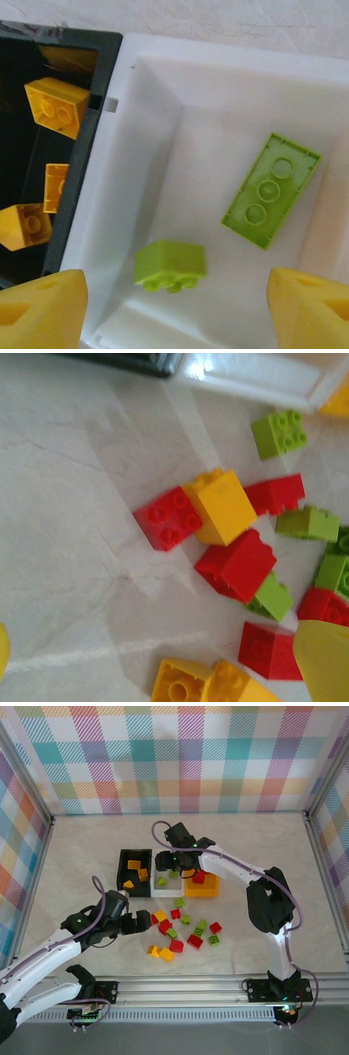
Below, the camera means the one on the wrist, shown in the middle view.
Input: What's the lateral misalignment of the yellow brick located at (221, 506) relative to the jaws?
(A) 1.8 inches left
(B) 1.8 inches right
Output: (B) 1.8 inches right
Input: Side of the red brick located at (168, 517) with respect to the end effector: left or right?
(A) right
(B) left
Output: (A) right
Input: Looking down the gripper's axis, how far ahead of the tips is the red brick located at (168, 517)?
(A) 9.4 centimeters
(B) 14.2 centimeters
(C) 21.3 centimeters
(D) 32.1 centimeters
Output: (A) 9.4 centimeters
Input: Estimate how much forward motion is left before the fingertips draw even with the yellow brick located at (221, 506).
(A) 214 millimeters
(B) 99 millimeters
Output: (B) 99 millimeters
